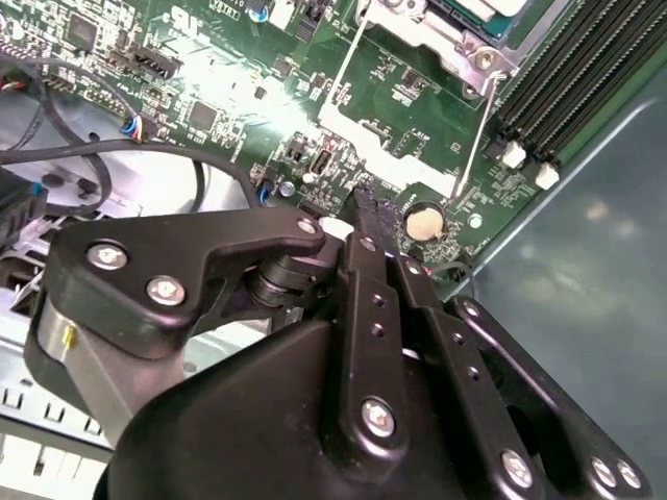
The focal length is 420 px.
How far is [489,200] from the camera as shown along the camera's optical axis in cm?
21.4

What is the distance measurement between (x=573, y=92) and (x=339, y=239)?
133 millimetres

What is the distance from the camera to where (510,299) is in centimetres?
20.0

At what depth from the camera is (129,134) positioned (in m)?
0.183

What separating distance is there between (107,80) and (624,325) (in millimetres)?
253

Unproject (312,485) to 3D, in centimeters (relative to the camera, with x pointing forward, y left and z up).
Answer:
(5.6, 0.3, -3.3)

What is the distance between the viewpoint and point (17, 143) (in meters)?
0.193

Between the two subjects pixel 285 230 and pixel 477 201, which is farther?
pixel 477 201

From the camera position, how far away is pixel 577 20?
16.5 cm

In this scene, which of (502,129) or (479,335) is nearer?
(479,335)

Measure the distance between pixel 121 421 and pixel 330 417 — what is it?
1.26 inches

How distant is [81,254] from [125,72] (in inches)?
5.92

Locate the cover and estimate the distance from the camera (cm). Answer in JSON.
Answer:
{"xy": [423, 18], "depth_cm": 16.3}

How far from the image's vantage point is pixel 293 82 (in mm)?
185

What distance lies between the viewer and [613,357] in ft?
0.613

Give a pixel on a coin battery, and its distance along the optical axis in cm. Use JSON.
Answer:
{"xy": [423, 220], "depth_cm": 21.6}

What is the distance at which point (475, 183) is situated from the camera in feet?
0.688

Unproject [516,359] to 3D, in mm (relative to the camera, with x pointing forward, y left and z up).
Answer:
(104, -47, -28)

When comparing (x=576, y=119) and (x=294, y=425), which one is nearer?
(x=294, y=425)
